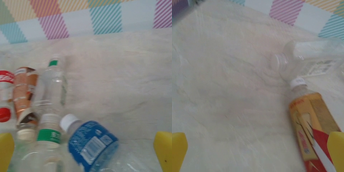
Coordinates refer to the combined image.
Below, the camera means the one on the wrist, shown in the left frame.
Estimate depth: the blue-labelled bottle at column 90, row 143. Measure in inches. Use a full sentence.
The blue-labelled bottle at column 90, row 143 is at a depth of 7.0 in.
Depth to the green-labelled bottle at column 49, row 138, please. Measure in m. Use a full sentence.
The green-labelled bottle at column 49, row 138 sits 0.217 m from the camera.
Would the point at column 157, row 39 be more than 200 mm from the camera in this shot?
yes
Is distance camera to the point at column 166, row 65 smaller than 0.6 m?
yes
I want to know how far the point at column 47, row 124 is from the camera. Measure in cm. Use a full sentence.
The range from the camera to the point at column 47, row 124 is 23.2 cm.
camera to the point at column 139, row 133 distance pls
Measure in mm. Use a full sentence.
The z-distance from the camera to the point at column 139, row 133 is 234 mm.
